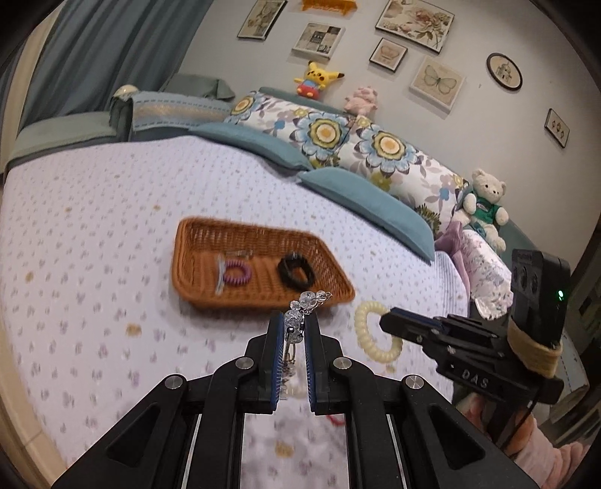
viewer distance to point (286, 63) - 47.9 in
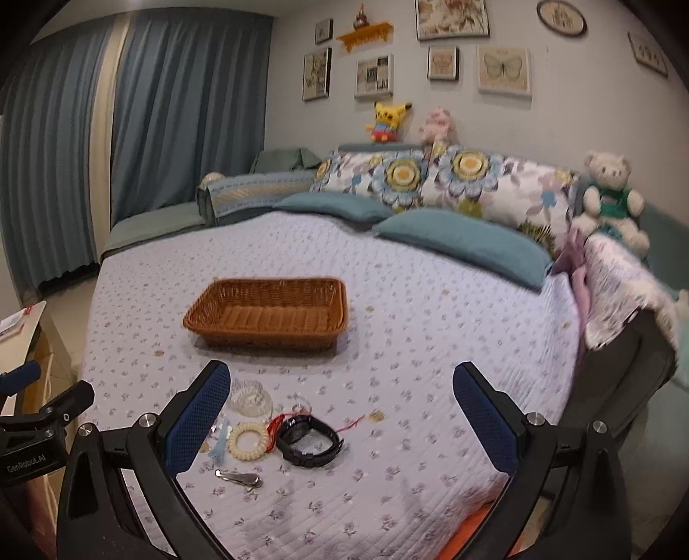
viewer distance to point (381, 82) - 50.0 in
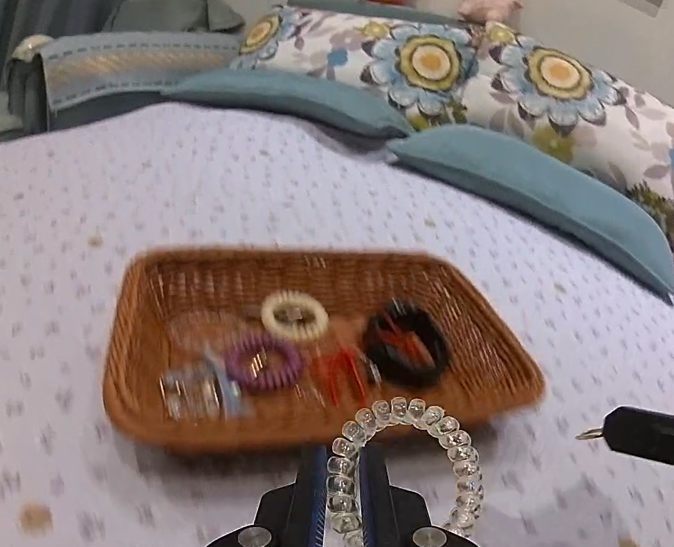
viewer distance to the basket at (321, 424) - 8.3 in
